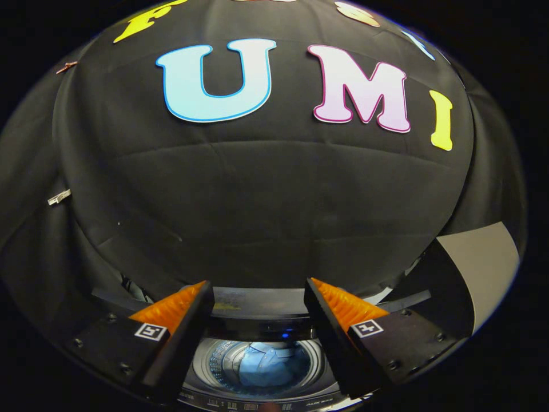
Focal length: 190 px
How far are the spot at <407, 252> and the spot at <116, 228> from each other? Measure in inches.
51.4 inches
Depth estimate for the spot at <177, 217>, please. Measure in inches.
20.6 inches
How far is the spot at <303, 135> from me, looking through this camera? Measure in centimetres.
45.7 centimetres
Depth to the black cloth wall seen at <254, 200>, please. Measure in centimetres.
52.8 centimetres
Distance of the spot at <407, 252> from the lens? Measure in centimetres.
75.4 centimetres
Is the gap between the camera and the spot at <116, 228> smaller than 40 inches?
yes
